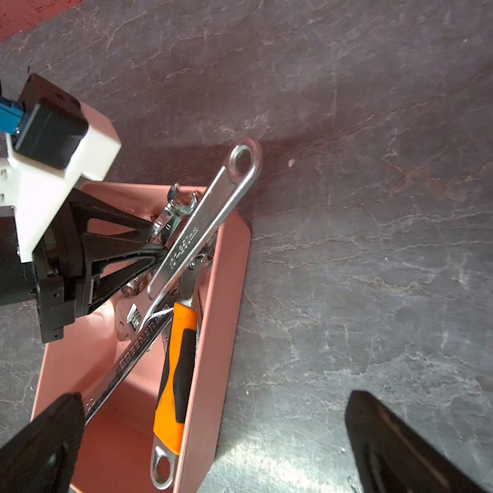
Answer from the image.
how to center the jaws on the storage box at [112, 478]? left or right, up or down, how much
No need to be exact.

left by 8 cm; down by 17 cm

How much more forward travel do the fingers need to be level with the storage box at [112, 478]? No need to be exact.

around 7 cm

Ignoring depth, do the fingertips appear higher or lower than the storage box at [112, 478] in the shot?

higher

